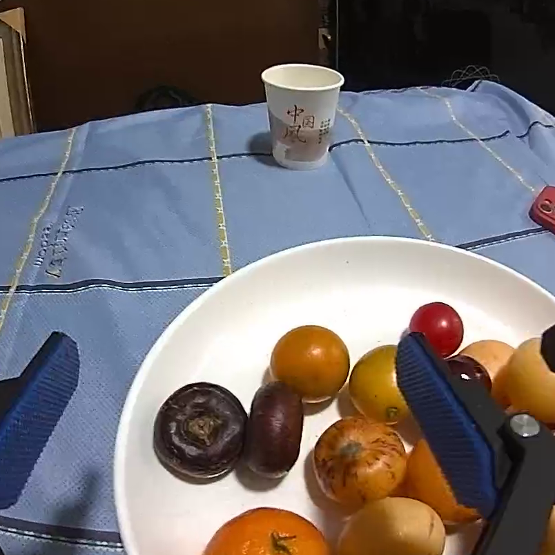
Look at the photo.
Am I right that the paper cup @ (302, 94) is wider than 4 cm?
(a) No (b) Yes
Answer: (b)
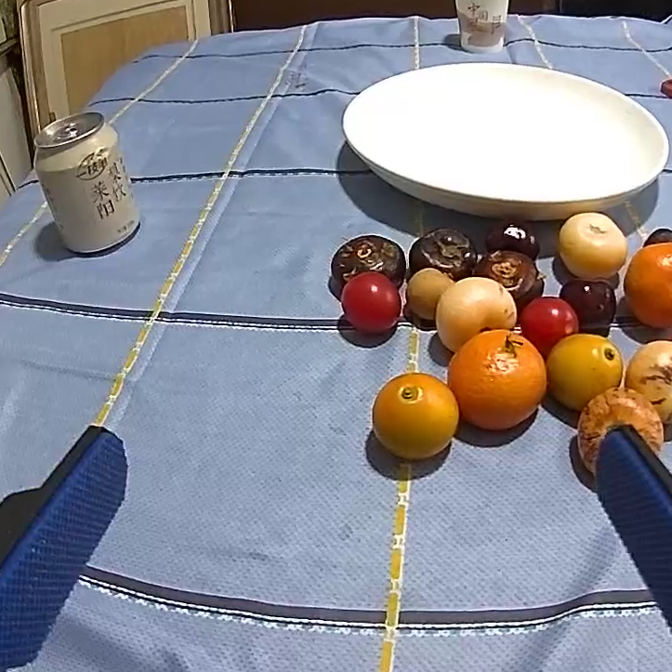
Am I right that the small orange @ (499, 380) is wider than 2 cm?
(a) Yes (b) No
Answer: (a)
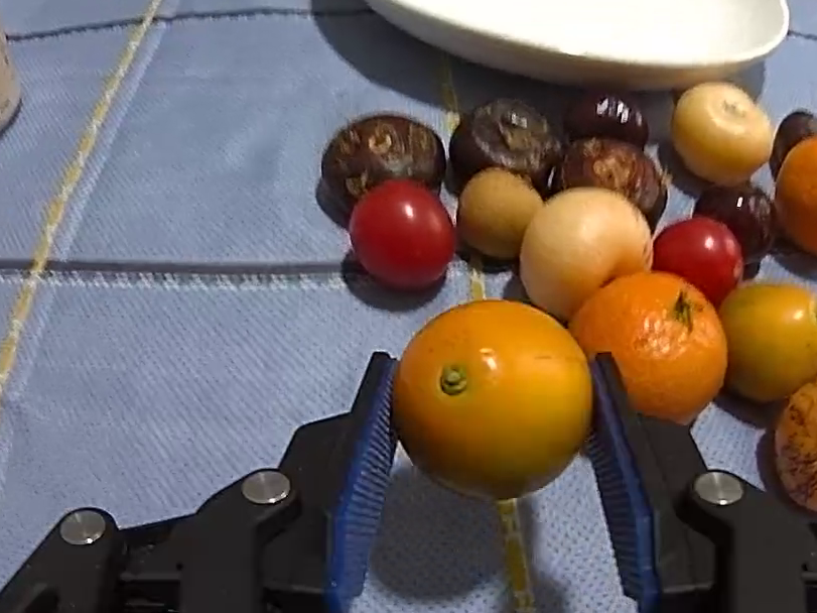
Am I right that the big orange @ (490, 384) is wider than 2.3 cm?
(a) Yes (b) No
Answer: (a)
